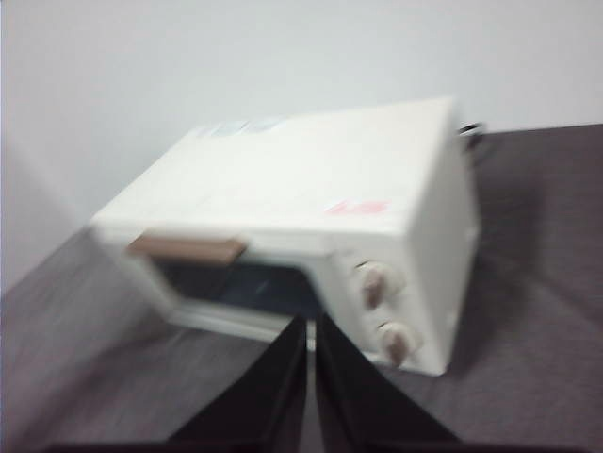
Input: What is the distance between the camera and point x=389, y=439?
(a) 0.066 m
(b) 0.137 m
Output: a
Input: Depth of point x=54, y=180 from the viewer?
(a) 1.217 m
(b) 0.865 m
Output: a
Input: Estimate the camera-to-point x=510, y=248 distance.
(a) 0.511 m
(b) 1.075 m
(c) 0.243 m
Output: a
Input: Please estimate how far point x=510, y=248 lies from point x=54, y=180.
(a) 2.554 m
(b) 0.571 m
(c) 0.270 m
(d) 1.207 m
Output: d
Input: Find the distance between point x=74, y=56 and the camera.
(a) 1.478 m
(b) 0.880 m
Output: b
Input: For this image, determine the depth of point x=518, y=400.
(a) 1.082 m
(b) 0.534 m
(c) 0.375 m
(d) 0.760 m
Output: c
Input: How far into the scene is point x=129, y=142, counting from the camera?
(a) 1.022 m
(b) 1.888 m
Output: a
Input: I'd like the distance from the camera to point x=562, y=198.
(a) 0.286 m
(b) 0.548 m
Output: b
